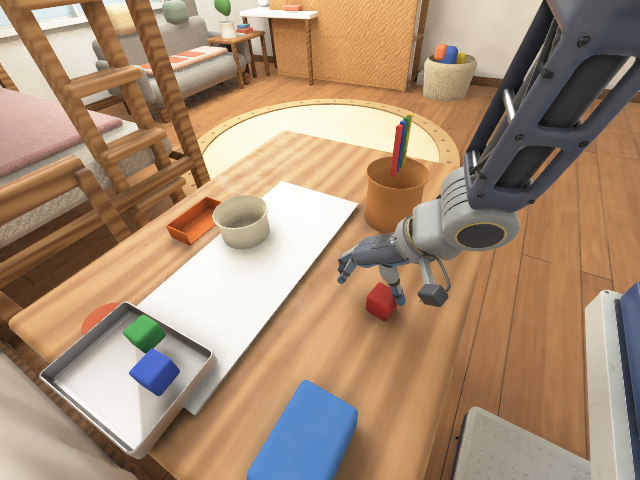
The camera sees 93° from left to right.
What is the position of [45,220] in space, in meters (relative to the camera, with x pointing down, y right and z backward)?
(-0.090, -1.263, -1.412)

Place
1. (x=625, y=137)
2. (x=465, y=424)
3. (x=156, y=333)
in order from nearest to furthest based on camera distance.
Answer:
(x=156, y=333) → (x=465, y=424) → (x=625, y=137)

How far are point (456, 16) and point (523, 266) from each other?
3066 millimetres

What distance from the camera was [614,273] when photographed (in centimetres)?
151.6

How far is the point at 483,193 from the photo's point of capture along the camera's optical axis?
0.888ft

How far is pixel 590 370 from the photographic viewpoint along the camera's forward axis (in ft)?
1.31

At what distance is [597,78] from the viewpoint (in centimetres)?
18.7

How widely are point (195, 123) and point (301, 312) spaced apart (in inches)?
125.41

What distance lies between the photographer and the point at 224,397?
425 mm

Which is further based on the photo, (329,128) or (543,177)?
(329,128)

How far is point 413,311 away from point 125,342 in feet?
1.51

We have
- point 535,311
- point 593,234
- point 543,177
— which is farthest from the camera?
point 593,234

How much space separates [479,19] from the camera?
10.482 feet

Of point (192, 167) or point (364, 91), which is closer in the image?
point (192, 167)

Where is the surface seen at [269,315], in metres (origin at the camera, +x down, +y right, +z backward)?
(0.124, -0.083, -0.505)

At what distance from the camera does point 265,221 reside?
2.039 feet

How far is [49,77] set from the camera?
1252 mm

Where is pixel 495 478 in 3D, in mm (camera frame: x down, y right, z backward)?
(640, 471, -824)

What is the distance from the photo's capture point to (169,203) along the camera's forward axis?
213.6cm

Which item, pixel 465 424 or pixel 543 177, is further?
pixel 465 424

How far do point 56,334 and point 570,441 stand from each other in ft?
4.82

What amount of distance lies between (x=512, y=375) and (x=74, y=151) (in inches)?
91.07

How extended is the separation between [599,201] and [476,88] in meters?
2.14
